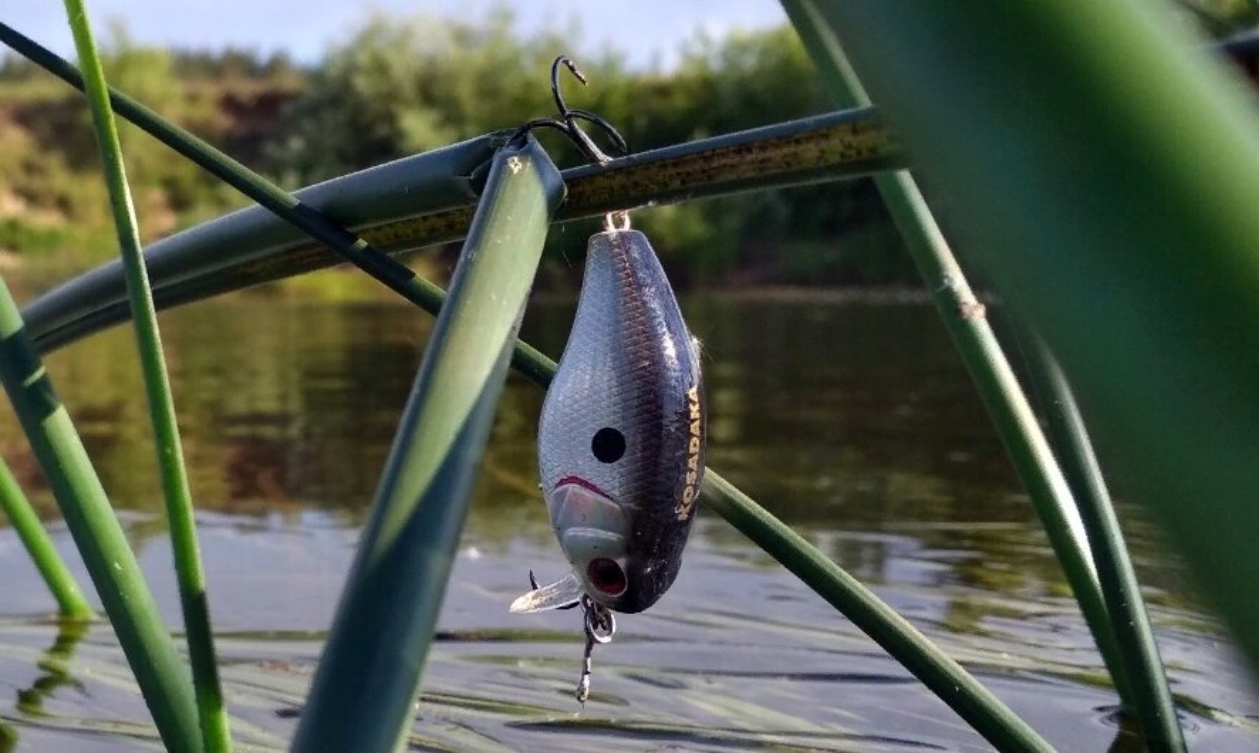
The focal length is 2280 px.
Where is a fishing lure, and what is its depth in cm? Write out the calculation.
Pixel: (620, 425)
Endpoints: (580, 73), (580, 698)
Size in the image = 698 - 73 = 625 px
True size ≈ 7.6 cm
Depth = focal length * true size / size in the image = 2280 * 7.6 / 625 = 27.7 cm
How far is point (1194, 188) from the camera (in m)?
0.130
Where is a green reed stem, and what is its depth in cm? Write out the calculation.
Pixel: (1106, 549)
Endpoints: (1032, 333), (1171, 748)
Size in the image = sqrt((1171 - 1032)^2 + (748 - 333)^2) = 438 px
True size ≈ 6.1 cm
Depth = focal length * true size / size in the image = 2280 * 6.1 / 438 = 31.8 cm
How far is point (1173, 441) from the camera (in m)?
0.130
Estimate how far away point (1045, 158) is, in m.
0.131
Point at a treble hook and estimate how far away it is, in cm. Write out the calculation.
Pixel: (574, 117)
Endpoints: (552, 61), (608, 159)
Size in the image = sqrt((608 - 552)^2 + (159 - 61)^2) = 113 px
True size ≈ 1.4 cm
Depth = focal length * true size / size in the image = 2280 * 1.4 / 113 = 28.2 cm
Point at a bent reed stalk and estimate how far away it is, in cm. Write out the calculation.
Pixel: (732, 507)
Endpoints: (0, 24), (1045, 742)
Size in the image = sqrt((1045 - 0)^2 + (742 - 24)^2) = 1268 px
True size ≈ 15.5 cm
Depth = focal length * true size / size in the image = 2280 * 15.5 / 1268 = 27.9 cm
